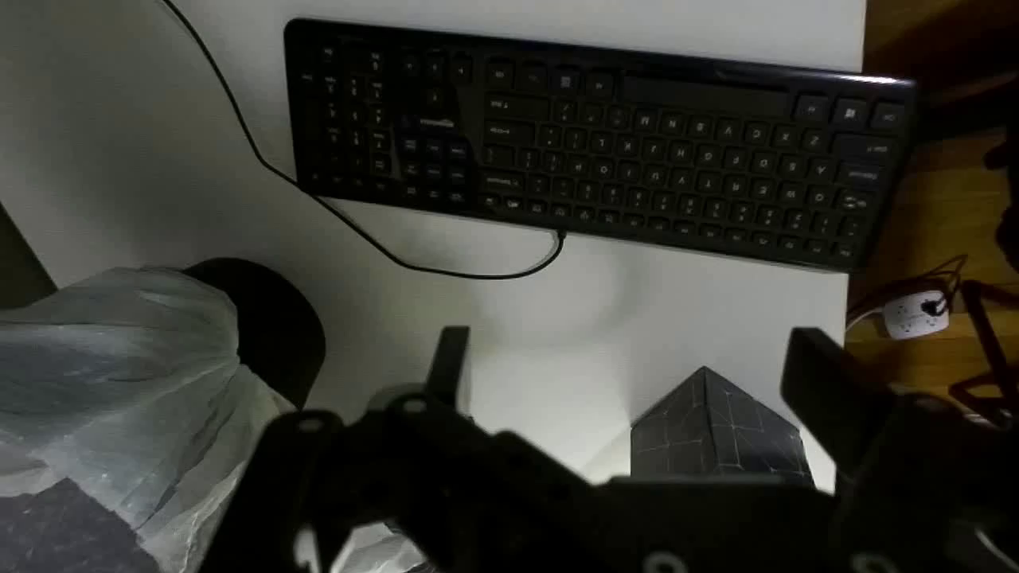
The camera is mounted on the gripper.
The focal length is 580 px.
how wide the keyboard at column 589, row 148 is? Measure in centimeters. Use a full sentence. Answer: To fit around the keyboard at column 589, row 148, the fingers should spread 13.6 centimeters.
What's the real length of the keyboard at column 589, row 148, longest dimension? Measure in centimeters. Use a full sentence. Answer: A ruler laid along the keyboard at column 589, row 148 would read about 45.4 centimeters.
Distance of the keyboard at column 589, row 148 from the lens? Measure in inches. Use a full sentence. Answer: The range from the camera to the keyboard at column 589, row 148 is 17.0 inches.
